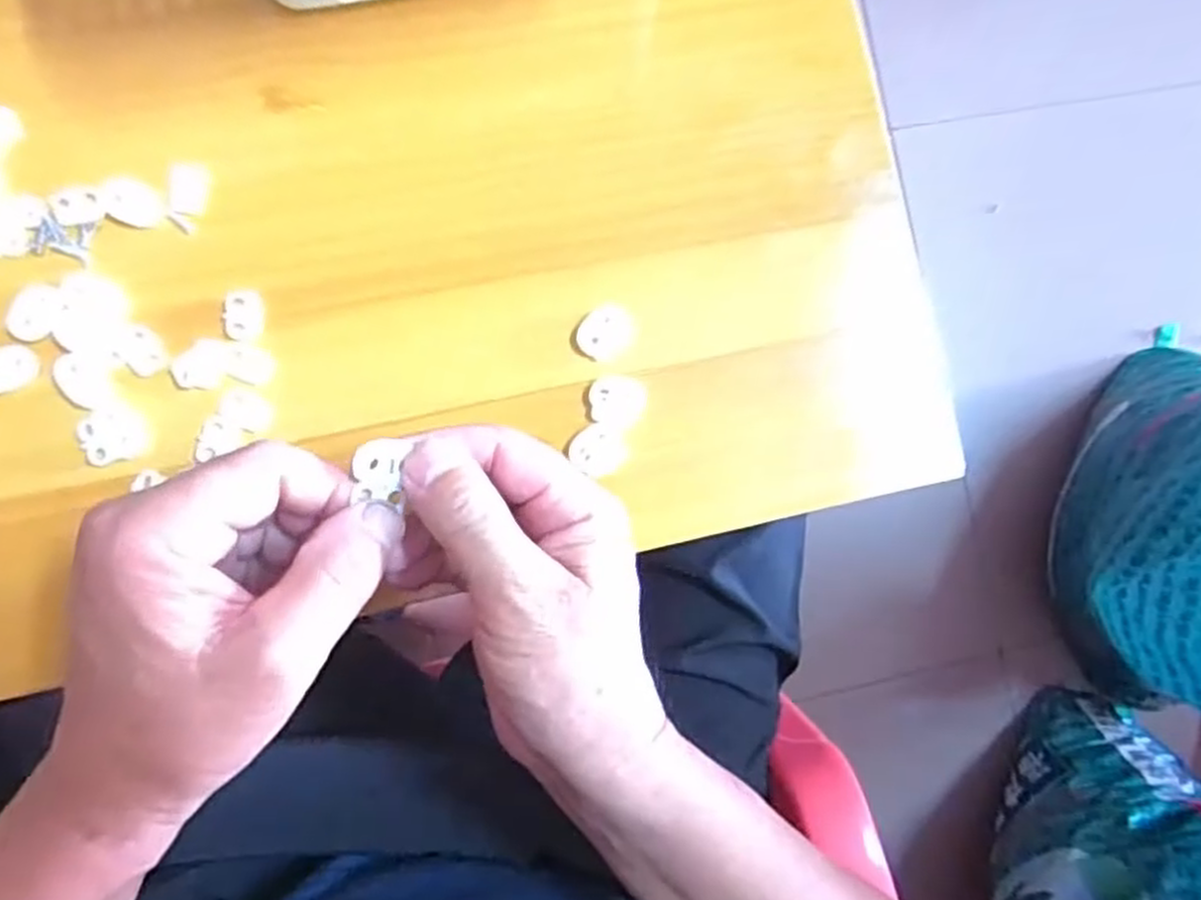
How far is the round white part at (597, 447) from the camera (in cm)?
33.5
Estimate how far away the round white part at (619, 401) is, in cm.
33.6
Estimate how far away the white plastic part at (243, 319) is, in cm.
32.1
